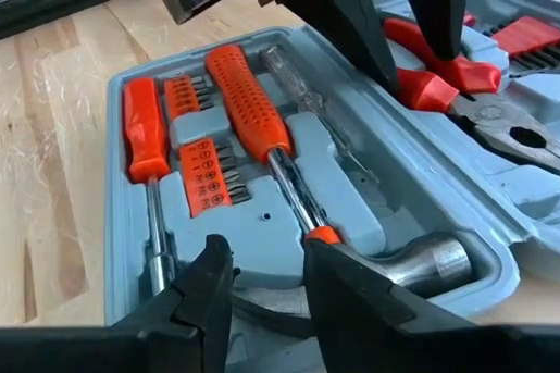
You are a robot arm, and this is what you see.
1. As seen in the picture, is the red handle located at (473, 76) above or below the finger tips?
above
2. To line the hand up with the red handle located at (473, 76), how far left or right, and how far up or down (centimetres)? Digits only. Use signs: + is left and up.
-8.8, +5.1
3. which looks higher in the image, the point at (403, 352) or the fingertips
the fingertips
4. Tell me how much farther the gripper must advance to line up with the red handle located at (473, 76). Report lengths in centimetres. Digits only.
6.1
